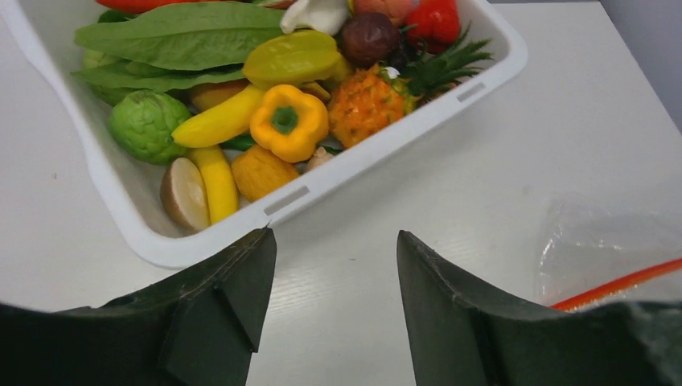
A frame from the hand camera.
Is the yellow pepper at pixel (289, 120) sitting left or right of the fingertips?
I'm going with left.

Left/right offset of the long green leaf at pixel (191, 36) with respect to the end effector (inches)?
My estimate is 5.8 in to the left.

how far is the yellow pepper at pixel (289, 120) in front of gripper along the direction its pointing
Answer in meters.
0.192 m along the approach axis.

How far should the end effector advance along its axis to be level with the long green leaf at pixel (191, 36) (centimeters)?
24.7 cm ahead.

